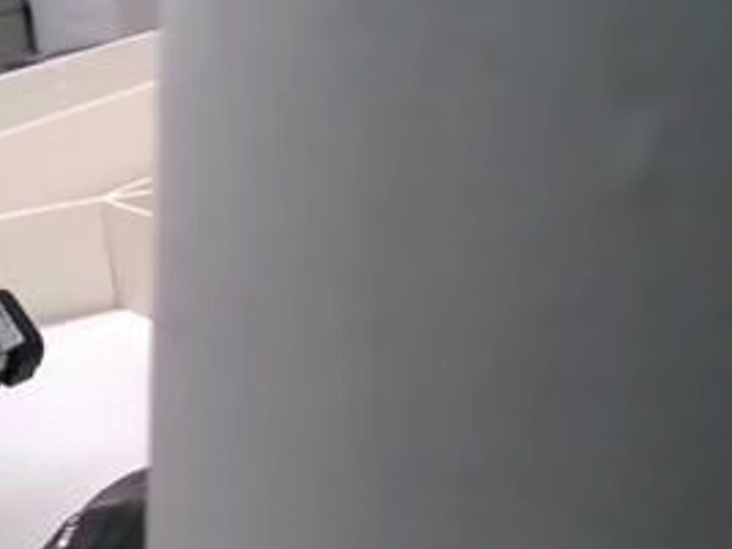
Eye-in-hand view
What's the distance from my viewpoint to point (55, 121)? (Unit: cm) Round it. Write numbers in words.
Thirty-nine centimetres.

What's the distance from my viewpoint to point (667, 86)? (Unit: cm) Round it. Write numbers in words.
Five centimetres.

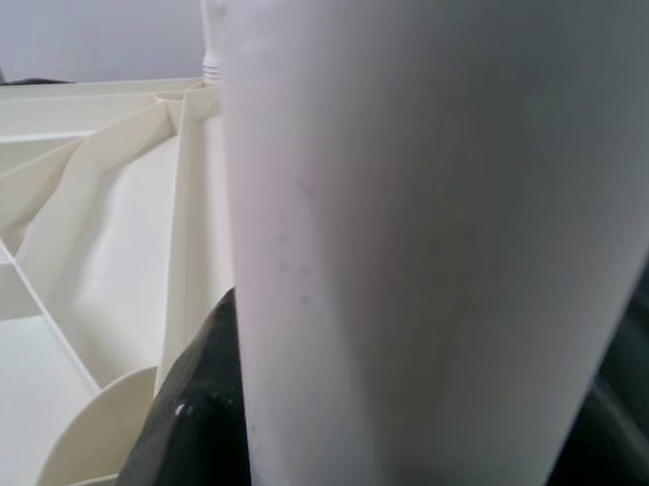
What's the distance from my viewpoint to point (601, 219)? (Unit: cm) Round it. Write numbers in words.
Five centimetres.

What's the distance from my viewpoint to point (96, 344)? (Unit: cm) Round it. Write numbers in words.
Seventeen centimetres.

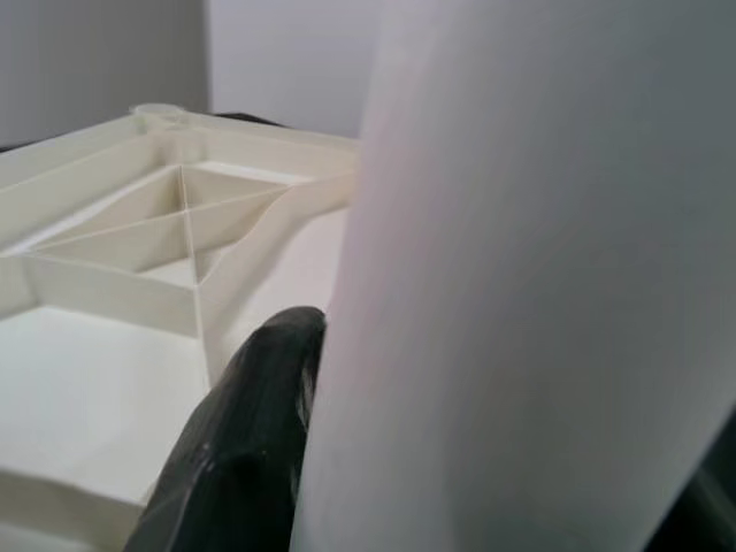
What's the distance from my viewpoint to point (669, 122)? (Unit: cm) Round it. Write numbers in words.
Five centimetres.

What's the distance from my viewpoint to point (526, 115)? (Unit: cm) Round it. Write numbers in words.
Five centimetres.

